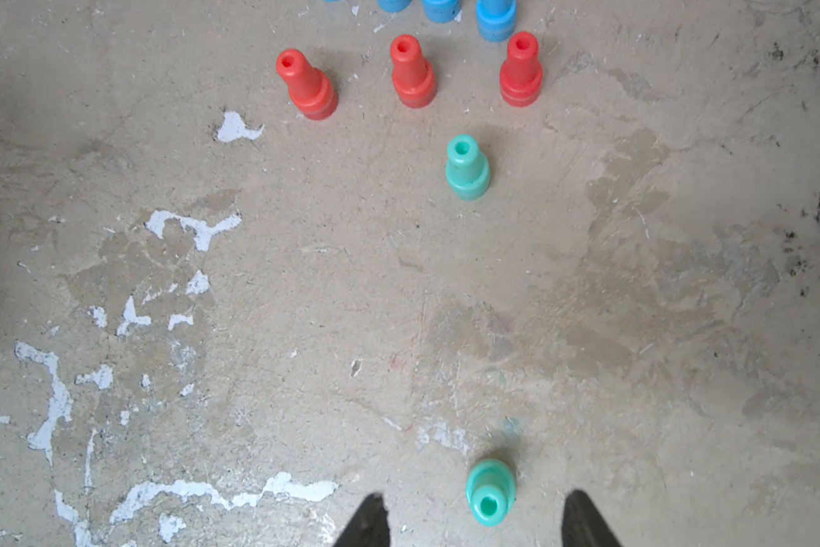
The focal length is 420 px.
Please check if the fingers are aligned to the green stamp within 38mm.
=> no
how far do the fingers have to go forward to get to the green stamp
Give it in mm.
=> 71mm
